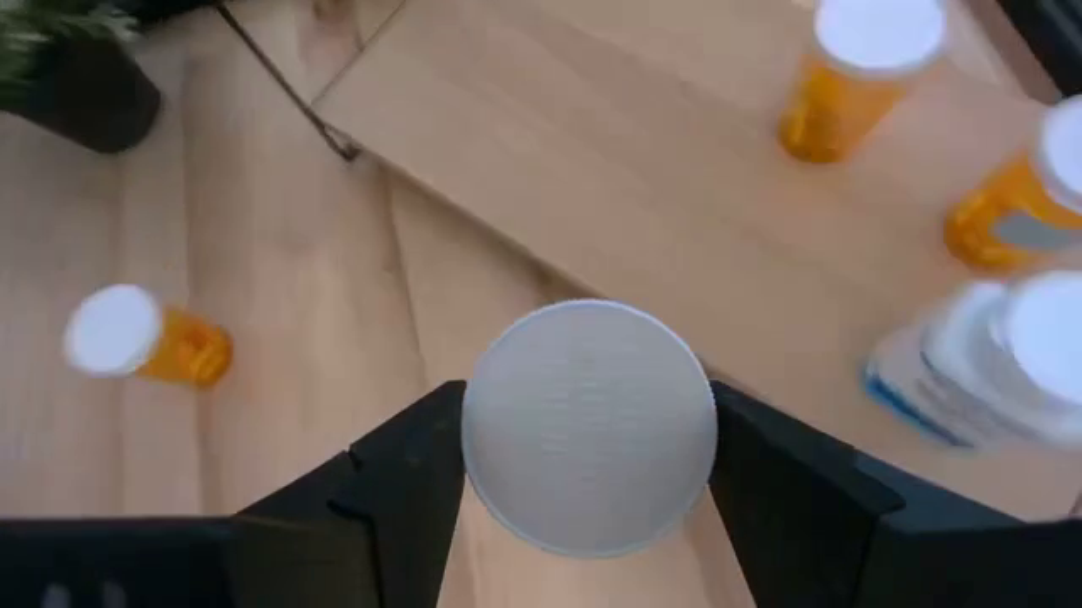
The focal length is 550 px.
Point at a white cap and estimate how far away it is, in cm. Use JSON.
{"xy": [587, 407], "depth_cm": 9.4}
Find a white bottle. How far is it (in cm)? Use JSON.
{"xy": [974, 372], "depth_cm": 16.8}
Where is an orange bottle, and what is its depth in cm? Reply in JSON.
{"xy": [132, 336], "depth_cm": 26.3}
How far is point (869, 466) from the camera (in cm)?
7.0
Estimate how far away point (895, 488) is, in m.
0.06
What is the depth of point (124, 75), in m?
0.35
